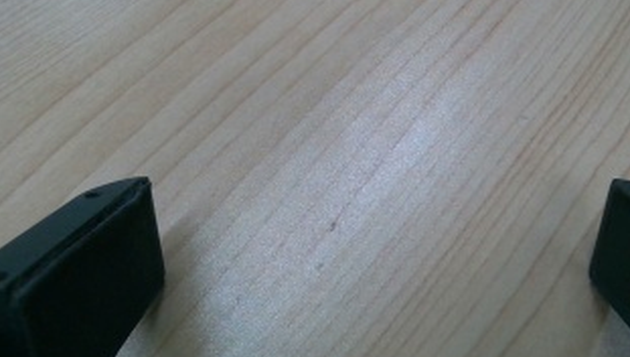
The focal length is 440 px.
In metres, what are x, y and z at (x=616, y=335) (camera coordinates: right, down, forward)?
(0.064, 0.033, 0.087)

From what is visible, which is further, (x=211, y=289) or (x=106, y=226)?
(x=211, y=289)

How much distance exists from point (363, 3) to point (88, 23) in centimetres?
7.8

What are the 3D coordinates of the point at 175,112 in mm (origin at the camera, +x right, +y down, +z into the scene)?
(-35, -17, 116)

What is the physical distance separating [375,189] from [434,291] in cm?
2.7

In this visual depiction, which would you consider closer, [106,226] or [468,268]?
[106,226]

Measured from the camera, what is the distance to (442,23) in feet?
0.41

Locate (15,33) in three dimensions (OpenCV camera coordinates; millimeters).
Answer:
(-83, -40, 130)

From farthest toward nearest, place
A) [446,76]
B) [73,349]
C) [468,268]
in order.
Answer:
1. [446,76]
2. [468,268]
3. [73,349]

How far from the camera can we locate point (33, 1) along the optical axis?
0.14 metres

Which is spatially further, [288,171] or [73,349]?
[288,171]

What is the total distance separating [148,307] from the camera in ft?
0.31

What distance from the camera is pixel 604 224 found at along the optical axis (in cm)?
7.9

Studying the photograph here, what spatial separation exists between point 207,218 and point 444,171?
0.188 feet

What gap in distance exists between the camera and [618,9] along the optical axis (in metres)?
0.12

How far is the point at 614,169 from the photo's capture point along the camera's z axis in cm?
10.3

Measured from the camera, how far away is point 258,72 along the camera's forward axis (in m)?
0.12

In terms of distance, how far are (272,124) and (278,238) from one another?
0.03 metres

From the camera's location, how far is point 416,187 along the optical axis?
0.10m

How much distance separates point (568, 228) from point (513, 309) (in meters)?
0.02

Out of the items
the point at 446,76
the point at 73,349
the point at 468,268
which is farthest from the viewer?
the point at 446,76

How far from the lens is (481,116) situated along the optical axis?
0.11 metres
